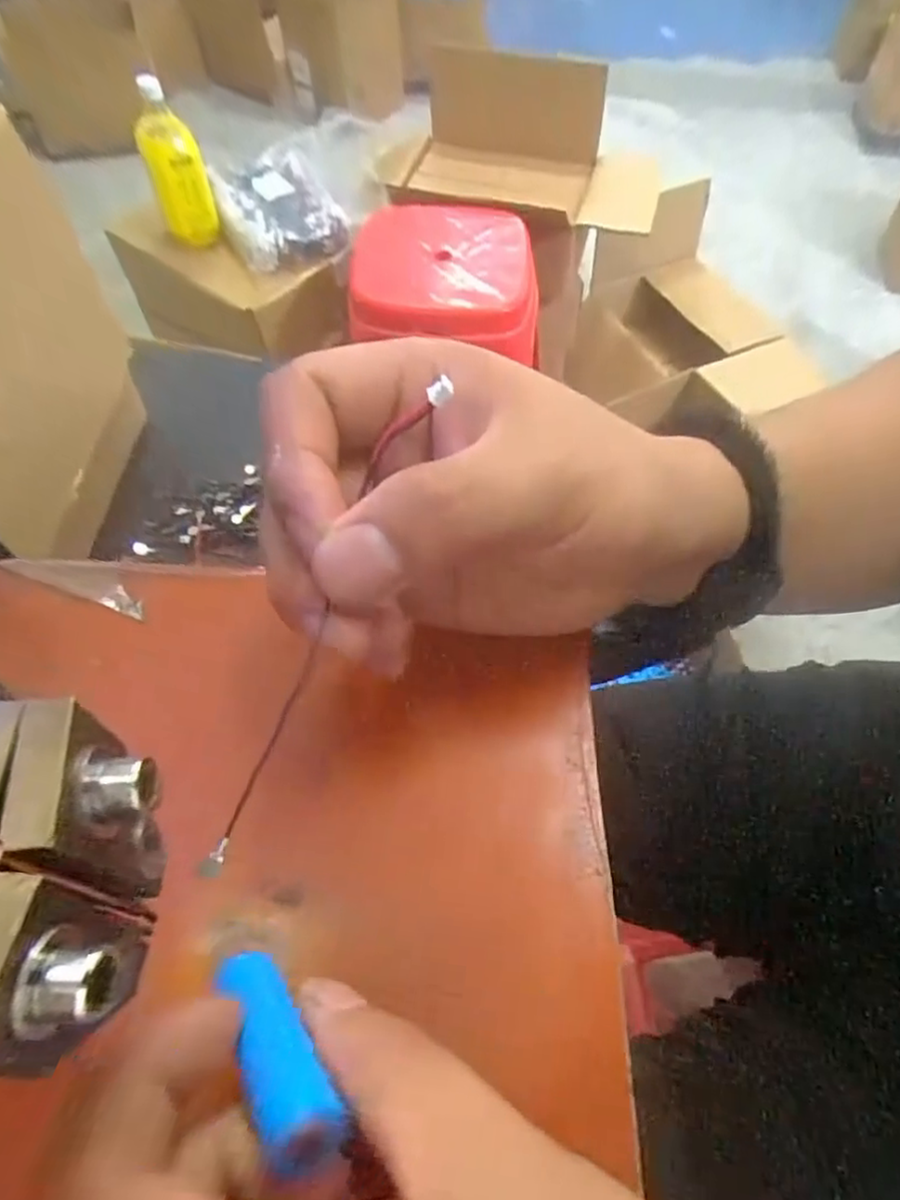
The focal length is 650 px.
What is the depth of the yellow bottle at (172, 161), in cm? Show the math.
Opposite edges: (141, 73), (205, 248)
Actual span ~ 28.9 cm
Span in pixels = sqrt((205 - 141)**2 + (248 - 73)**2) = 186 px
Depth = focal length * actual span / span in pixels = 650 * 28.9 / 186 = 101.0 cm
